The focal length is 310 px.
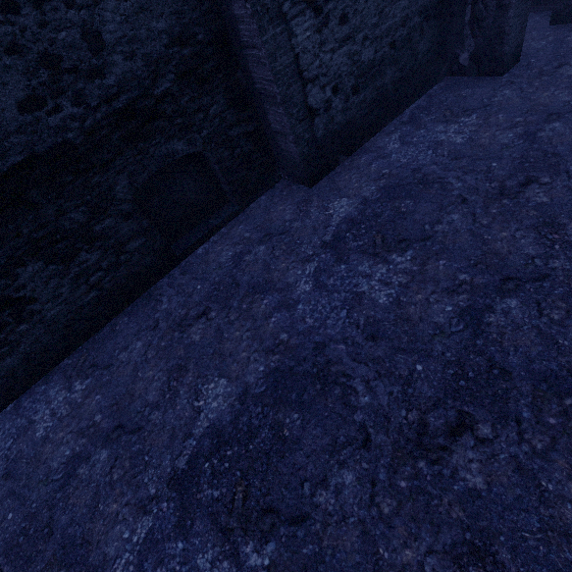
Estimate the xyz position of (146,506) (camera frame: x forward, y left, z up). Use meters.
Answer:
(3.14, 1.36, -2.14)

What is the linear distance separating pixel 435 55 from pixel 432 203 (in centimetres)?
387

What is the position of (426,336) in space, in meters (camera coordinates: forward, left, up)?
(3.24, -1.44, -0.51)

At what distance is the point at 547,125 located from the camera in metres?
4.56

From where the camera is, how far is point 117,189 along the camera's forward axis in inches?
170

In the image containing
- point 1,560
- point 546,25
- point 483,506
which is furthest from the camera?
point 546,25

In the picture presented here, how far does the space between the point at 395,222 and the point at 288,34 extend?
2911 millimetres

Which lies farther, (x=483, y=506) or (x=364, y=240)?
(x=364, y=240)

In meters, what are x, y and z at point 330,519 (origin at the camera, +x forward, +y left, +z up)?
(2.59, -0.35, -1.87)

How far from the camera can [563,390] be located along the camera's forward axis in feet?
8.48

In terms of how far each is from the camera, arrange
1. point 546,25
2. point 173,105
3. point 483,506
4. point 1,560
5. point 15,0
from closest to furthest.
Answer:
point 483,506 < point 15,0 < point 1,560 < point 173,105 < point 546,25

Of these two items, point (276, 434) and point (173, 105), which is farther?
point (173, 105)

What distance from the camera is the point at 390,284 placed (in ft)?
12.4

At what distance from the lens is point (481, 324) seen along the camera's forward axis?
3.13 m

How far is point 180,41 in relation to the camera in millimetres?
4006

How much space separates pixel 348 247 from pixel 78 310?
4107 mm

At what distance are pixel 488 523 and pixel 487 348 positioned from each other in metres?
1.37

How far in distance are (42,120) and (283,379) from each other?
3.99 meters

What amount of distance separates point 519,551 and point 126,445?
367 cm

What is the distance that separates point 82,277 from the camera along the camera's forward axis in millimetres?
4553

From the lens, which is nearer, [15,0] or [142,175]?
[15,0]

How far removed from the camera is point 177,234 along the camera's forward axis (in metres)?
5.64

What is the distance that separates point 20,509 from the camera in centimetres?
359
